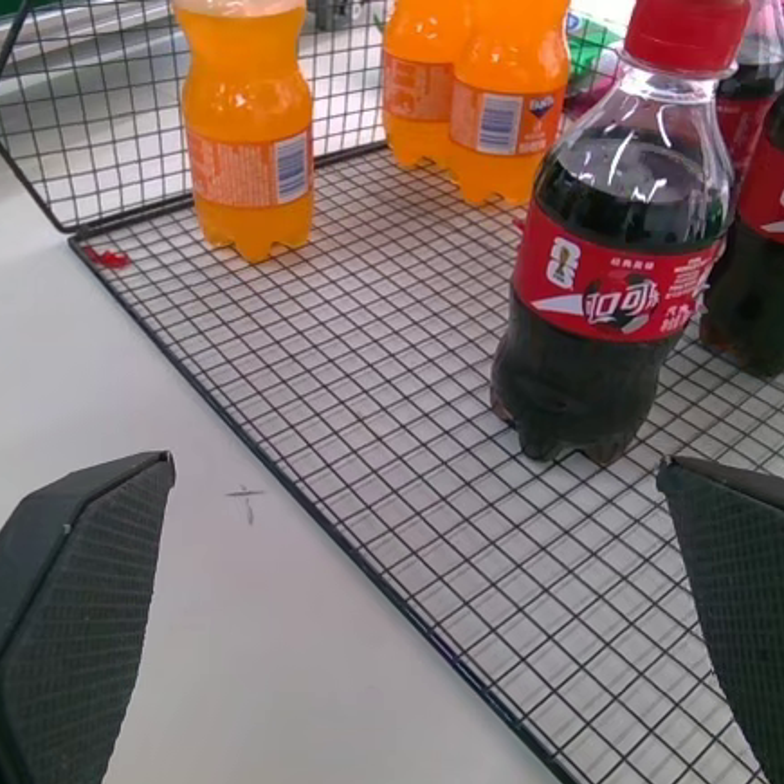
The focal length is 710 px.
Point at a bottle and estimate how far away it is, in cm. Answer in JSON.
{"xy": [628, 220], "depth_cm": 20.5}
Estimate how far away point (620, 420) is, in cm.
26.0
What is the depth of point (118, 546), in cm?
8.1
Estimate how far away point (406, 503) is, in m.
0.262
